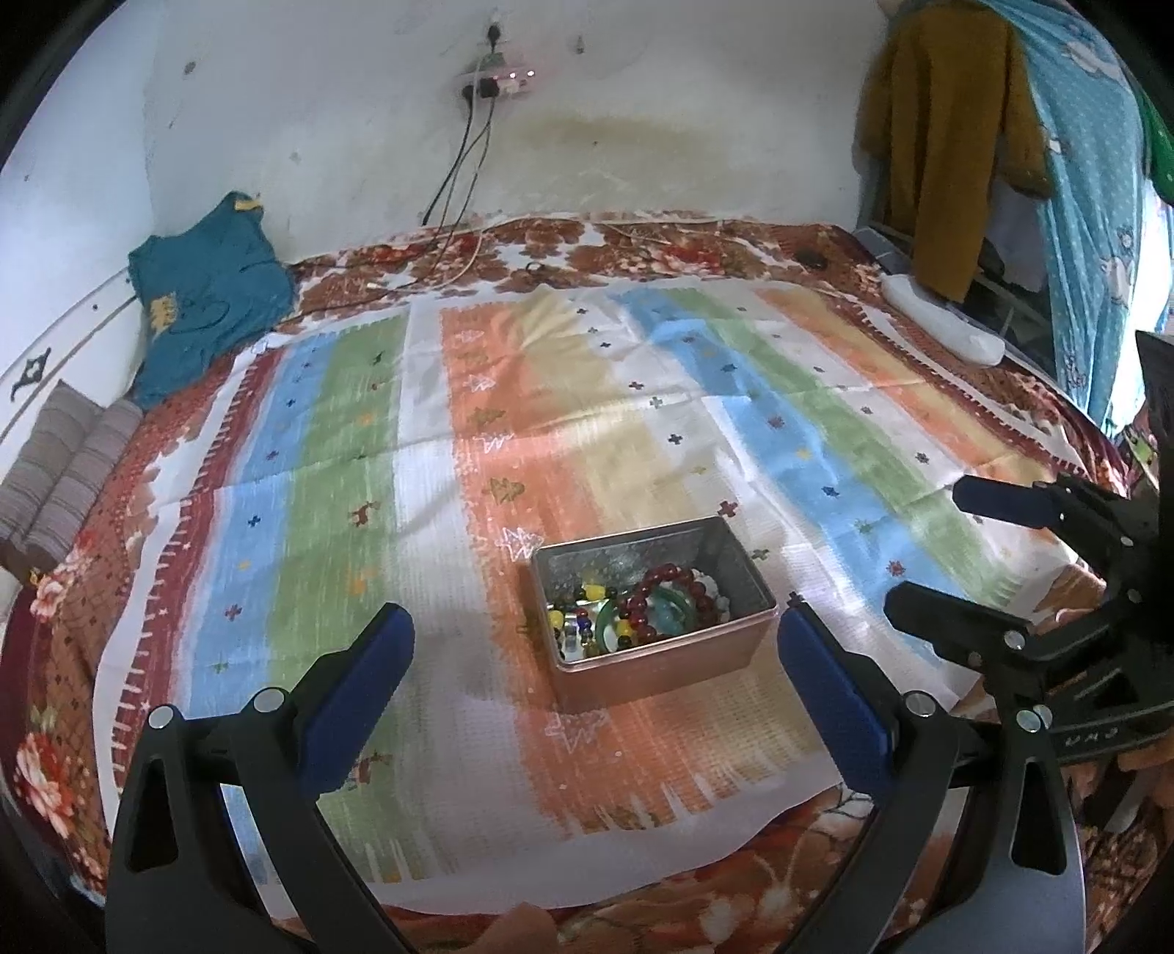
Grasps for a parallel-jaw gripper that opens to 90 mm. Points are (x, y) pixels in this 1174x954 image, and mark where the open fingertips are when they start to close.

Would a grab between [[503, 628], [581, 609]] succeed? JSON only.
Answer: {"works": true}

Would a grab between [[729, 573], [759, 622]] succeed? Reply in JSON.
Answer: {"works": false, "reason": "too_narrow"}

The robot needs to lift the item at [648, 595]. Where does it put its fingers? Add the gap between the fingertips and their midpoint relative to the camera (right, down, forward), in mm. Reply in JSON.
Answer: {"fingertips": [[526, 644], [570, 639]], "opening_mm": 28, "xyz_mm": [-29, 100, 272]}

